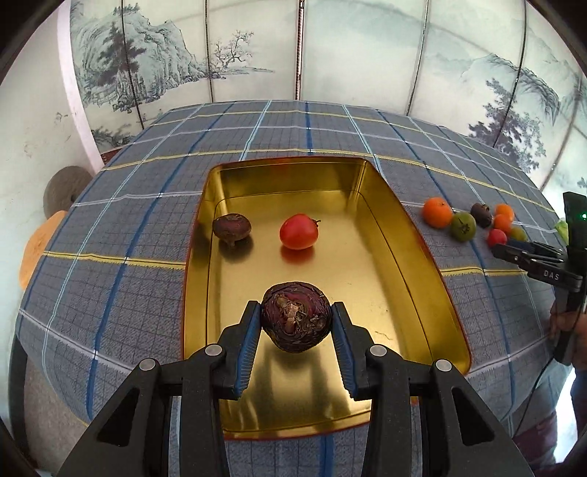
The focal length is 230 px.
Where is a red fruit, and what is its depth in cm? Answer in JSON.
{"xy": [298, 232], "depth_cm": 19.0}
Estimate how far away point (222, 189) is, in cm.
23.0
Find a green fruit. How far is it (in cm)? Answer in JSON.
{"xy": [463, 227], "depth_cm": 20.8}
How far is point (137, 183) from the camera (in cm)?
28.0
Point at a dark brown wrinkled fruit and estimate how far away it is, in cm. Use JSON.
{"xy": [296, 313], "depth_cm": 10.3}
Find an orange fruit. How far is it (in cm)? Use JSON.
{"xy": [437, 212], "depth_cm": 22.0}
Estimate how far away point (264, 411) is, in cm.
12.3
